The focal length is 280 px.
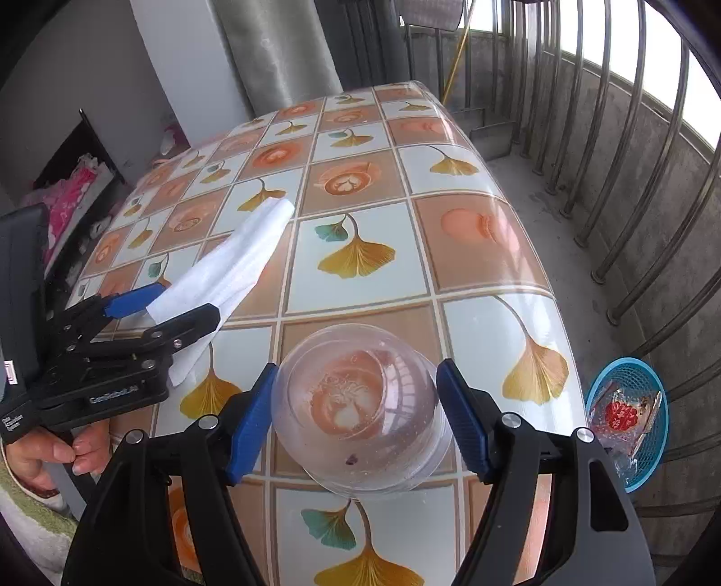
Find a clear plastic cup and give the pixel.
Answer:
(360, 406)

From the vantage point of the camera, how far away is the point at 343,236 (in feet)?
0.63

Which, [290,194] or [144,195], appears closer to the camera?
[290,194]

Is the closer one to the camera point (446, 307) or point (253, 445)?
point (253, 445)

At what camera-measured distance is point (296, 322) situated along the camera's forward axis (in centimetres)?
15.8

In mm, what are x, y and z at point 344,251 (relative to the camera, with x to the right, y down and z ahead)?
(-10, -32, 183)

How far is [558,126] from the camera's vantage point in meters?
0.73

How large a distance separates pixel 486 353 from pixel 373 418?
0.07 metres

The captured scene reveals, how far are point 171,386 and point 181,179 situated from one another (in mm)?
341

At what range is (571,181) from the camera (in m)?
0.78

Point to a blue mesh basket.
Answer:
[632,420]

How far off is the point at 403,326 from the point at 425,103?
0.40m

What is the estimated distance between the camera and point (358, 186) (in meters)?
0.23

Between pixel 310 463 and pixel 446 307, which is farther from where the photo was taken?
pixel 446 307

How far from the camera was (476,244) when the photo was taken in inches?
6.54

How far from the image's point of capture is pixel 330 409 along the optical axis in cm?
10.5

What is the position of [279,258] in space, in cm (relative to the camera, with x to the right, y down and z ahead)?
(-5.7, -2.9, 19.1)

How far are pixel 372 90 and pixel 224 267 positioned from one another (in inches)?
18.78

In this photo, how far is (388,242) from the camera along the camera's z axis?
0.591 feet
